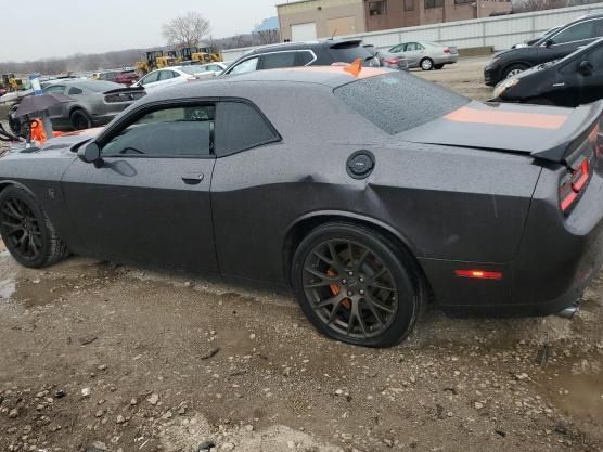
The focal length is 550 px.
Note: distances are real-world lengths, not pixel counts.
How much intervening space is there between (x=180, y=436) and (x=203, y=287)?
5.31 feet

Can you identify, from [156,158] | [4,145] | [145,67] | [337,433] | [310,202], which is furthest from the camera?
[145,67]

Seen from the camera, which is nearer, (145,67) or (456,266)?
(456,266)

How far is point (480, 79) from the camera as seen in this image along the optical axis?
1760cm

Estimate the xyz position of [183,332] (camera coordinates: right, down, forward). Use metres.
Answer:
(-0.75, 0.68, 3.50)

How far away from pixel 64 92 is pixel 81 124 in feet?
4.10

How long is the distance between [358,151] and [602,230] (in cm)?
125

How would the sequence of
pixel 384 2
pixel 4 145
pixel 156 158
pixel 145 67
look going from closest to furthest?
pixel 156 158, pixel 4 145, pixel 145 67, pixel 384 2

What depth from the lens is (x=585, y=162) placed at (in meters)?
2.81

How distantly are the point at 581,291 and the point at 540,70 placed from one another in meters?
6.42

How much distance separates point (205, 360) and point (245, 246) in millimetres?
708

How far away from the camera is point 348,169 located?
112 inches

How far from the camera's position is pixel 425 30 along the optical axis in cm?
3916

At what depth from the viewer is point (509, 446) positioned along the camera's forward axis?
235cm

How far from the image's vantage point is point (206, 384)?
2958 mm

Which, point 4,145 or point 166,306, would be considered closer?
point 166,306

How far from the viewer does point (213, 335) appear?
344 centimetres

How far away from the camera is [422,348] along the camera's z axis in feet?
10.1

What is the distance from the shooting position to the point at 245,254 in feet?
11.1

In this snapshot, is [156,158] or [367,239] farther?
[156,158]

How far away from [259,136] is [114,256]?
166 cm

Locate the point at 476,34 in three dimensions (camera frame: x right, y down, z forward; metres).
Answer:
(11.75, -12.88, 36.67)

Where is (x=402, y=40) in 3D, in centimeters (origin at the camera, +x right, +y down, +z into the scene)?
(734, -1344, 3955)
